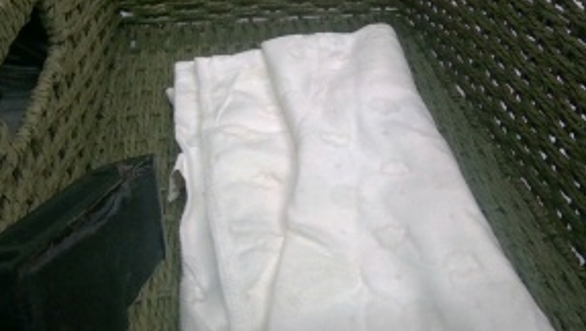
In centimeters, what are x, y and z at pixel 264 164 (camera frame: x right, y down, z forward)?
(-1.5, -0.1, 25.4)

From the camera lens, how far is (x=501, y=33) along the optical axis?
0.260m

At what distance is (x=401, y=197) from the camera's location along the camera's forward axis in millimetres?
227

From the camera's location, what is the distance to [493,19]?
26.9 cm

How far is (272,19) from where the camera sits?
39.8 cm

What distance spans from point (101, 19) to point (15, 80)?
121.9cm

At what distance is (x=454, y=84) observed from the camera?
0.328 metres

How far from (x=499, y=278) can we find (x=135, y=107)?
0.251 meters

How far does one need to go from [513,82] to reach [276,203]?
6.22 inches

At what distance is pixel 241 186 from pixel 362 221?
67 millimetres

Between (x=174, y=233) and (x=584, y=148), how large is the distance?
21.2 centimetres

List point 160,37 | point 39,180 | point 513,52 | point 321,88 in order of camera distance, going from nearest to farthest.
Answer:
point 39,180 < point 513,52 < point 321,88 < point 160,37

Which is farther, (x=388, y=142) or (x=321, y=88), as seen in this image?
(x=321, y=88)

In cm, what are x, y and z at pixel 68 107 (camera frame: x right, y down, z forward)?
(-11.6, -3.0, 24.4)

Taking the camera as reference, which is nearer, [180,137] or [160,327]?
[160,327]

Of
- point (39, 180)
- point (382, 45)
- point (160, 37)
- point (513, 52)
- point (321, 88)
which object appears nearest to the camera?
point (39, 180)

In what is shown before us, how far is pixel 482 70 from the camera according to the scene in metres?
0.286

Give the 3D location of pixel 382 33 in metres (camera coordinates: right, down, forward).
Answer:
(0.068, -0.099, 0.326)

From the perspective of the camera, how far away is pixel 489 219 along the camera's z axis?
241mm

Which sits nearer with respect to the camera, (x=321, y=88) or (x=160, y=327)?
(x=160, y=327)

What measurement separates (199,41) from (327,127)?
16.7 centimetres

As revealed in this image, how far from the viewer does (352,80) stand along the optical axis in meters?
0.289

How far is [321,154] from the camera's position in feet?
0.822
